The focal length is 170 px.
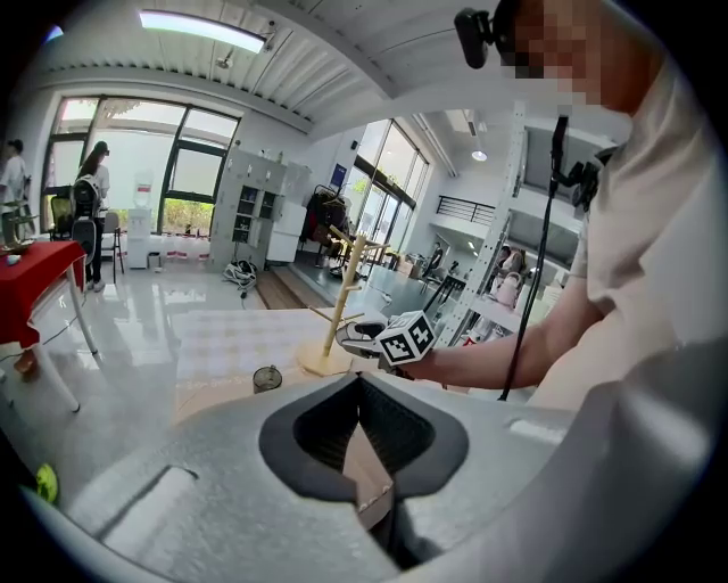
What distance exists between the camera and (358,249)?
36.8 centimetres

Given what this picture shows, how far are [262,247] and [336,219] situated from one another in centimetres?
139.6

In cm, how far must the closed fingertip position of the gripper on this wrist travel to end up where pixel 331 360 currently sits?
37.3

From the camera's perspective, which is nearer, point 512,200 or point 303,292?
point 512,200

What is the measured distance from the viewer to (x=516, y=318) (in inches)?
20.52

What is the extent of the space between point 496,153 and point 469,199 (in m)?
1.851

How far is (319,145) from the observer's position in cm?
275.5

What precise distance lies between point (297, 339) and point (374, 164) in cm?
510.2

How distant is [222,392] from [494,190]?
22.819 feet

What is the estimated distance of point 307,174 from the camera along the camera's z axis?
8.432 feet

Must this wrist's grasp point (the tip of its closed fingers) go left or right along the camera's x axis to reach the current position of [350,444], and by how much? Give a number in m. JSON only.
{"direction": "left", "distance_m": 0.026}

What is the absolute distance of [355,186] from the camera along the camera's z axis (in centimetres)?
412.8

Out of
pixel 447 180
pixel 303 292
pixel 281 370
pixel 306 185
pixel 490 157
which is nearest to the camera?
pixel 281 370

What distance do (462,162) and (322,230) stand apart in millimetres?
6066

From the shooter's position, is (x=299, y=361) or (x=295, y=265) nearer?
(x=299, y=361)

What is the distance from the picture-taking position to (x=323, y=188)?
3.089 m

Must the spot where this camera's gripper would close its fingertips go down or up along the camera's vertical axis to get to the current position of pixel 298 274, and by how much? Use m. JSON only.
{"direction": "up", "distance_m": 0.279}

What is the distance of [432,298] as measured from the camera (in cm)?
222.8

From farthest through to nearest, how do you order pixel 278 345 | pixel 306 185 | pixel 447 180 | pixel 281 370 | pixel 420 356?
pixel 447 180 → pixel 306 185 → pixel 278 345 → pixel 281 370 → pixel 420 356

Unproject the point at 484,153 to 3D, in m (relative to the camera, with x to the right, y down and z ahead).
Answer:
(3.730, -4.121, 3.730)

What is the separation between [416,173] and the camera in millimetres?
5359

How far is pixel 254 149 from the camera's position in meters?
2.095

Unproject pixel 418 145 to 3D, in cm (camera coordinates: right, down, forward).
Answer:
(191.2, -481.2, 460.8)

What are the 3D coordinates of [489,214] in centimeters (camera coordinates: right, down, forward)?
(419.6, -242.5, 458.4)

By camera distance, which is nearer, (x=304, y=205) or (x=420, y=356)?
(x=420, y=356)

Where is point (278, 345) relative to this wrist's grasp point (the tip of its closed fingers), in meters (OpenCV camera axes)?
(-0.237, 0.104, 0.328)

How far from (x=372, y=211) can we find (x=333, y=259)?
2012mm
